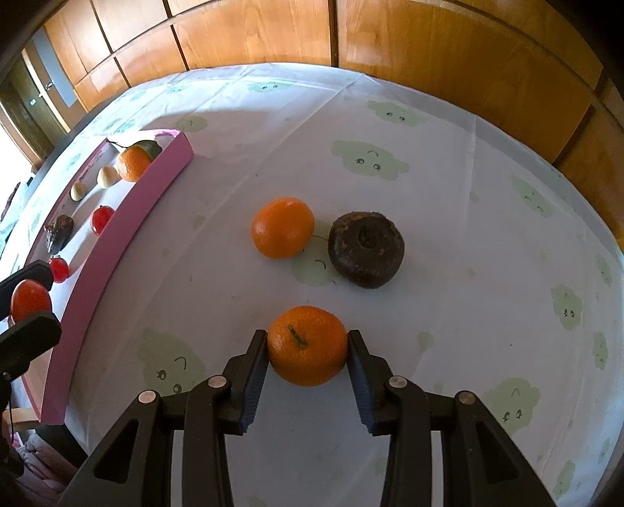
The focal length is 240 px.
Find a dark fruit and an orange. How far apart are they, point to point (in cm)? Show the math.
Dark fruit: pixel (365, 243), depth ≈ 12.8 cm
Orange: pixel (306, 340), depth ≈ 10.3 cm
Offset in the image plane ≈ 5.6 cm
Depth offset = 12.8 − 10.3 = 2.5 cm
Straight-line distance = √(offset in the image plane² + depth offset²) = √(5.6² + 2.5²) = 6.1 cm
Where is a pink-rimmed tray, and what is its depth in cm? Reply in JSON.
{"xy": [128, 217], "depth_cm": 14.9}
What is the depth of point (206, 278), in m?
0.15
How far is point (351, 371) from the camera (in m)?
0.10
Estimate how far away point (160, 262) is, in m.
0.15
